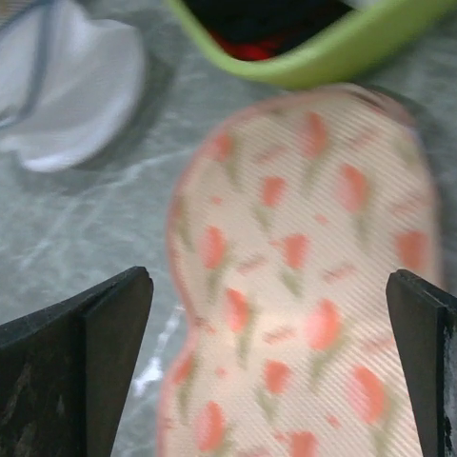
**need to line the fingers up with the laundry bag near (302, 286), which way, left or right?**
Right.

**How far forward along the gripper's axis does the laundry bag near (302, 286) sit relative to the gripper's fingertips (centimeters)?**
5.5 cm.

